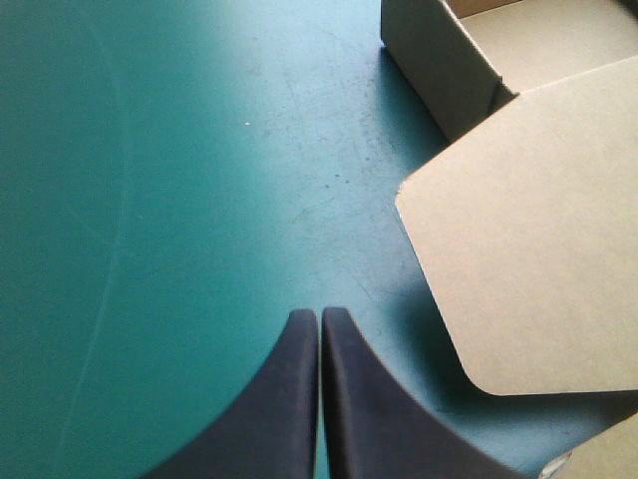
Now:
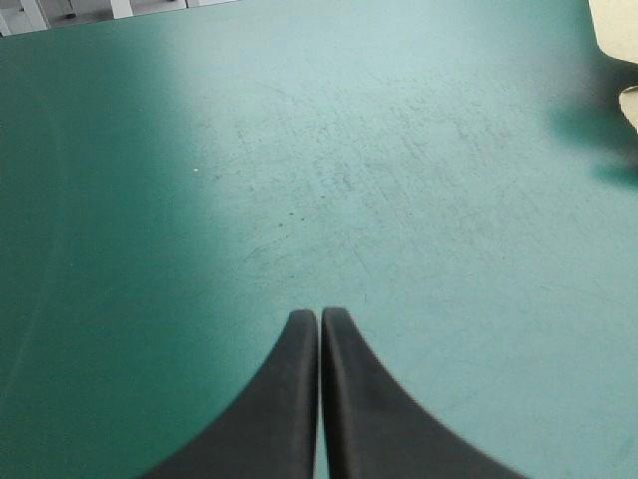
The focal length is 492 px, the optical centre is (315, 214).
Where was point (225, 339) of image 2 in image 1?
[276, 296]
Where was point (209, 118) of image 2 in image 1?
[259, 64]
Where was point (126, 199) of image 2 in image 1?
[183, 151]
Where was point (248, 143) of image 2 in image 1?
[297, 94]
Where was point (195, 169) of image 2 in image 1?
[247, 122]
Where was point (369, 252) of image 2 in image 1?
hidden
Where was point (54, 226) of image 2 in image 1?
[121, 176]
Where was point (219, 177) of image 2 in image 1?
[269, 132]
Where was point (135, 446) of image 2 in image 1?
[204, 383]
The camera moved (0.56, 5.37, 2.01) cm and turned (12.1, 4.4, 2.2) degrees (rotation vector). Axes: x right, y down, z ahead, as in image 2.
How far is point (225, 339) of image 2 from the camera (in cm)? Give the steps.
In image 1: (276, 296)
Lens distortion: small
Corrected for the turn = (276, 296) rotated by (-12.1, -4.4, -2.2) degrees = (239, 412)
Parallax in y = 412 - 339 = 73 px
Pixels from centre = 412 - 214 = 198 px
Depth = (focal length × move down - pixels from centre × move ahead) / parallax = (492 × 5.37 - 198 × 2.01) / 73 = (2642.04 - 397.98) / 73 = 2244.06 / 73 = 30.7 cm
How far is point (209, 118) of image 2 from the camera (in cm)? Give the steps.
In image 1: (259, 64)
Lens distortion: small
Corrected for the turn = (259, 64) rotated by (-12.1, -4.4, -2.2) degrees = (220, 174)
Parallax in y = 174 - 118 = 56 px
Pixels from centre = 174 - 214 = -40 px
Depth = (focal length × move down - pixels from centre × move ahead) / parallax = (492 × 5.37 - (-40) × 2.01) / 56 = (2642.04 - (-80.4)) / 56 = 2722.44 / 56 = 48.6 cm
